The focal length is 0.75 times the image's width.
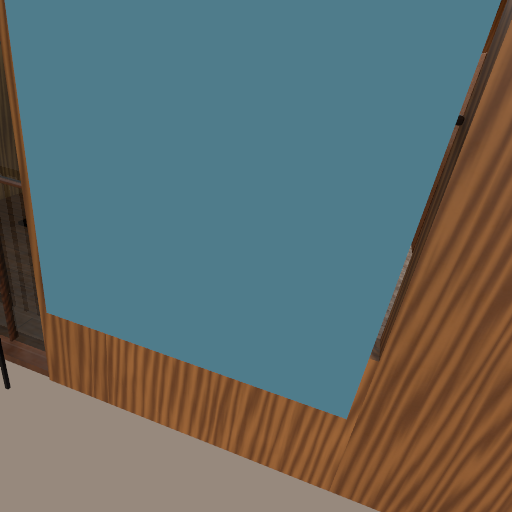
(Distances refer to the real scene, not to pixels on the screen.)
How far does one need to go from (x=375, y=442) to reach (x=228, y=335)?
96.3 centimetres

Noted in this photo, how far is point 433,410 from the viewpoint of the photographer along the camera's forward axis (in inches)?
60.03

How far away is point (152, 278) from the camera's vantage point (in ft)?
3.898

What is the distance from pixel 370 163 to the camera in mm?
856

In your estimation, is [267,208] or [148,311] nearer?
[267,208]

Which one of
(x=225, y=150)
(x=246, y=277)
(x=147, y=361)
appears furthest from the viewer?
(x=147, y=361)

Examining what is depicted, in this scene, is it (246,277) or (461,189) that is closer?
(246,277)

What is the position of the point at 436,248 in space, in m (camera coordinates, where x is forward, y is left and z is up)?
(1.264, -0.587, 0.024)

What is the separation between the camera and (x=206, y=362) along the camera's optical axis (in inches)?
49.79

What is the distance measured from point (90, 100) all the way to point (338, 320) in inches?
34.23

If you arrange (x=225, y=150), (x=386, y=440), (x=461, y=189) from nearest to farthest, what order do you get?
(x=225, y=150) → (x=461, y=189) → (x=386, y=440)

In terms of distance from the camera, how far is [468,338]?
4.454ft

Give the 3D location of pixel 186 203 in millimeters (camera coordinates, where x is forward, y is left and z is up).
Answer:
(1042, 186, 141)

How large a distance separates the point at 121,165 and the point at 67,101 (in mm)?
211

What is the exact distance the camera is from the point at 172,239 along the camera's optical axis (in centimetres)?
110.5

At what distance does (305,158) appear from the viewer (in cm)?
89.6

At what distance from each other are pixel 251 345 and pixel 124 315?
44.5 cm

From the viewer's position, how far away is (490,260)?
122.8cm

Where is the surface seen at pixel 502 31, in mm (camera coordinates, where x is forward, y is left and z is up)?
(1033, -656, 597)

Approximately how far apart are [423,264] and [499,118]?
48.0 cm

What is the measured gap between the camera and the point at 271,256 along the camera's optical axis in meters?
1.029

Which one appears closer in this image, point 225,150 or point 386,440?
point 225,150

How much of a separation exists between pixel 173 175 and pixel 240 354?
1.884 ft
